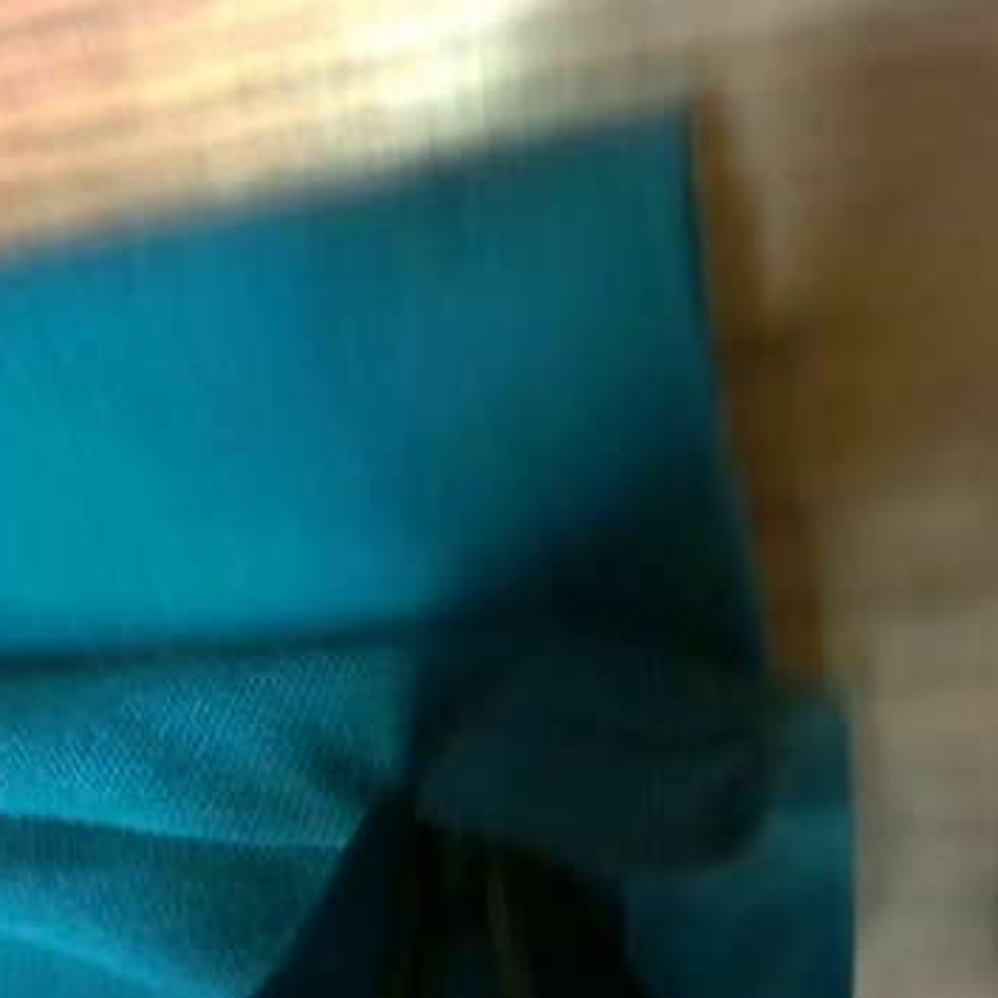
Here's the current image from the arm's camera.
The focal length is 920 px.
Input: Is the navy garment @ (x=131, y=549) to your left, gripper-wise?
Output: yes
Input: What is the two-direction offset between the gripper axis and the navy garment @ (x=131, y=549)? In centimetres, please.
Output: left: 3.8 centimetres and up: 2.1 centimetres
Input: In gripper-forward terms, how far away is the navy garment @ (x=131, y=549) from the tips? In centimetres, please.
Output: ~2.4 centimetres
